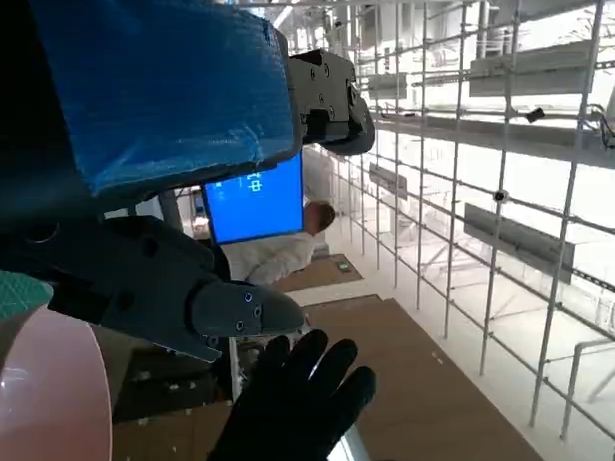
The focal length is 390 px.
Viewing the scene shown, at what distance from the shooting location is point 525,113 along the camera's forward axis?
2324 millimetres

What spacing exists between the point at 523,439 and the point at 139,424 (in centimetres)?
213.2

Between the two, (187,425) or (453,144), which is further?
(453,144)

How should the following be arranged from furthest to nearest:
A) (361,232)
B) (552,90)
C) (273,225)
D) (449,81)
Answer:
(361,232), (449,81), (552,90), (273,225)

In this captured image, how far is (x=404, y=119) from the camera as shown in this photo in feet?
11.850

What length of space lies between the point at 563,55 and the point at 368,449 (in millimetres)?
2312

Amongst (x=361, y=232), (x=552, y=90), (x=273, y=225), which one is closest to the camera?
(x=273, y=225)

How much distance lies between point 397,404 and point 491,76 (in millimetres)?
2159

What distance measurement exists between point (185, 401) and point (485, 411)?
1.787 meters

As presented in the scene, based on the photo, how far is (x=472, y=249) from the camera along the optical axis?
10.085 ft

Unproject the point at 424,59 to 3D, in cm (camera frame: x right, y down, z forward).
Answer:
(92.5, -135.3, 310.8)

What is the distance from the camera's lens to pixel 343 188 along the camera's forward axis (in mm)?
4878

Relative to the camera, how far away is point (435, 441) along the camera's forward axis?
2107 millimetres

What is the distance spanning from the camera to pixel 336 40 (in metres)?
3.946

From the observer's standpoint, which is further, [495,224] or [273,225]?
[495,224]

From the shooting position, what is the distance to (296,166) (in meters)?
1.235

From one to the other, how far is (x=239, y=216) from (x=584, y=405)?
89.79 inches

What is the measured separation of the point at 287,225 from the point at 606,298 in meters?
1.959

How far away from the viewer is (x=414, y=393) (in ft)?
7.984

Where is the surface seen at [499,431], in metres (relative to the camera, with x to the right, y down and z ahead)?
(1.073, 1.124, 2.177)

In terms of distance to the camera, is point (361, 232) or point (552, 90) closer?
point (552, 90)

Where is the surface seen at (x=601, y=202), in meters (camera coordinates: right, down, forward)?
(1.560, -0.148, 2.082)

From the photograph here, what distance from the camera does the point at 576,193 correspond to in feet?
7.204
